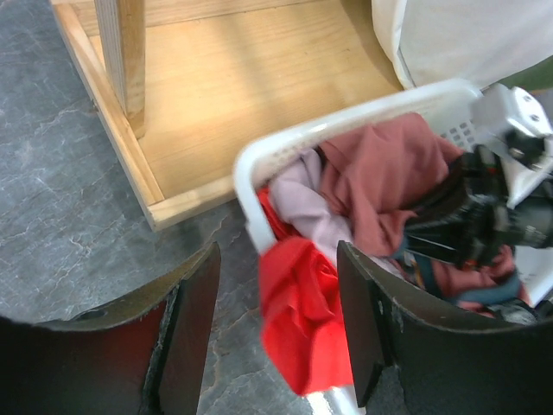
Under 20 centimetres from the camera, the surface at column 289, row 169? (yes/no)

No

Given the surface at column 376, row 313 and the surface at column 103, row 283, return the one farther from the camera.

The surface at column 103, row 283

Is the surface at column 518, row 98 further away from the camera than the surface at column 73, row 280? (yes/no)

No

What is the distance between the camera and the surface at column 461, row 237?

27.9 centimetres

